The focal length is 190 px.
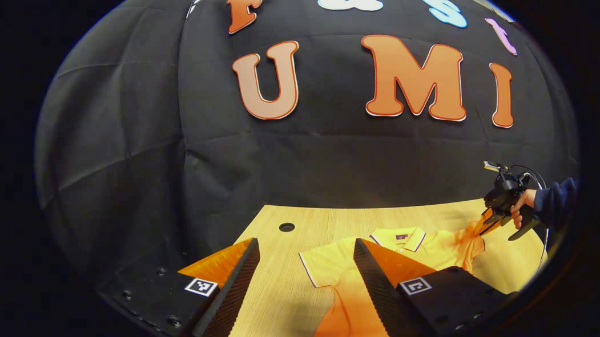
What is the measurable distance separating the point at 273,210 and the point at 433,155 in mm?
659

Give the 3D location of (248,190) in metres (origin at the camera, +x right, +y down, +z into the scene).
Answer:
(-0.224, 0.107, 0.758)

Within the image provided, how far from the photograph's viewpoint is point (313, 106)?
571 millimetres

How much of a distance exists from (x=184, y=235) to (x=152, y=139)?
50.8 centimetres

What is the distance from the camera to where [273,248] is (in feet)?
1.645

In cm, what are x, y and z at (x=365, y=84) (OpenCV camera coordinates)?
(21.1, -31.0, 50.5)

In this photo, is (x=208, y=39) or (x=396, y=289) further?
(x=208, y=39)

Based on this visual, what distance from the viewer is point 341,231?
1.800 feet

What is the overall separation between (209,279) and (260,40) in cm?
72.5

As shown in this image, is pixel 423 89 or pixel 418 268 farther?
pixel 423 89

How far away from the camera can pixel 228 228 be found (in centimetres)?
79.0

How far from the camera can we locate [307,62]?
0.506 m

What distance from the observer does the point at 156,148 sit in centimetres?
55.7

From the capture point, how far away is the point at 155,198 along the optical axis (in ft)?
1.837

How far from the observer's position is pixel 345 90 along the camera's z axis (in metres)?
0.530

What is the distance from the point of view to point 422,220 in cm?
50.5

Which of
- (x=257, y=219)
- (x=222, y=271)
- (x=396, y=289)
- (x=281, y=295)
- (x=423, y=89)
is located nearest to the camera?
(x=396, y=289)

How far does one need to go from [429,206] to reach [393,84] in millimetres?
545

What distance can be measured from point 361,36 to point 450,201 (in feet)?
2.641

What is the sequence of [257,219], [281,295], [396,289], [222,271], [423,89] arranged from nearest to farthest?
[396,289] → [222,271] → [281,295] → [423,89] → [257,219]

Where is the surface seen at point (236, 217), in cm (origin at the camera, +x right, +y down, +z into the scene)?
(-29.9, 26.1, 78.8)

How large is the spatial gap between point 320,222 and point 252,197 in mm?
331

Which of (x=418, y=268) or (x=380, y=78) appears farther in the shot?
(x=380, y=78)
